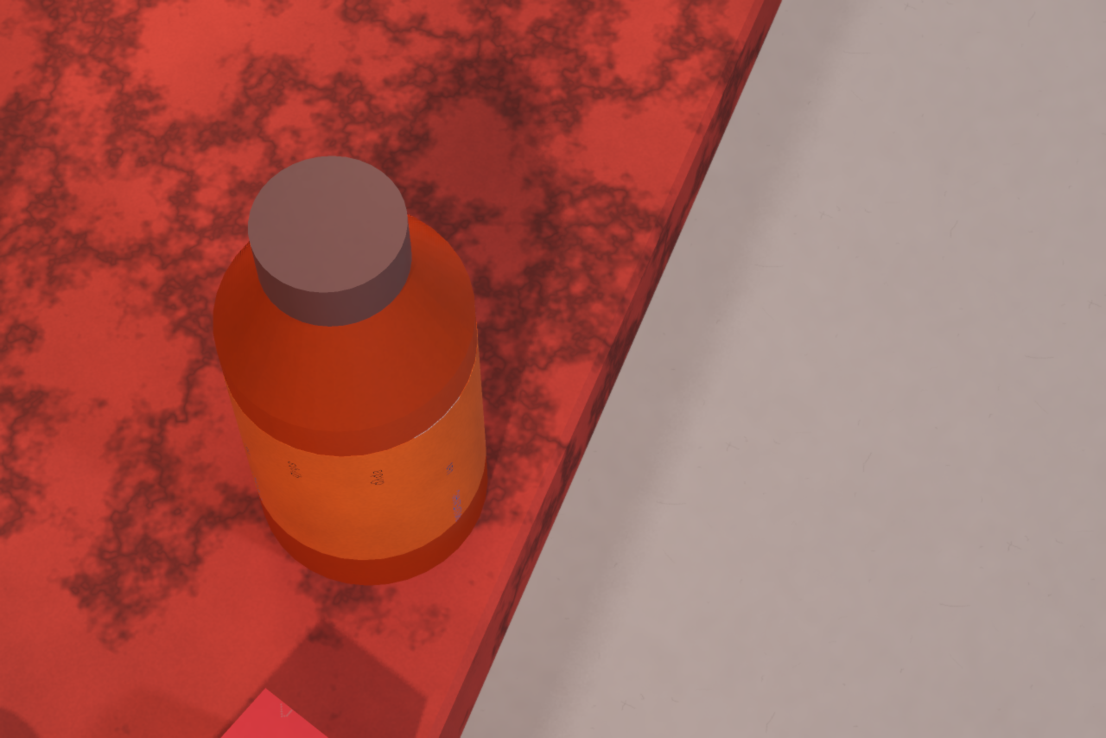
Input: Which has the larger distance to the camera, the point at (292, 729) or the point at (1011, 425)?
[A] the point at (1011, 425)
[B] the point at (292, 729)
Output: A
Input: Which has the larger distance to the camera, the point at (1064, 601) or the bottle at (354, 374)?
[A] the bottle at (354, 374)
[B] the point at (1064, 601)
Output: B
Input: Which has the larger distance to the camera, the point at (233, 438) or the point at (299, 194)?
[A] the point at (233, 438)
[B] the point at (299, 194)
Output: A
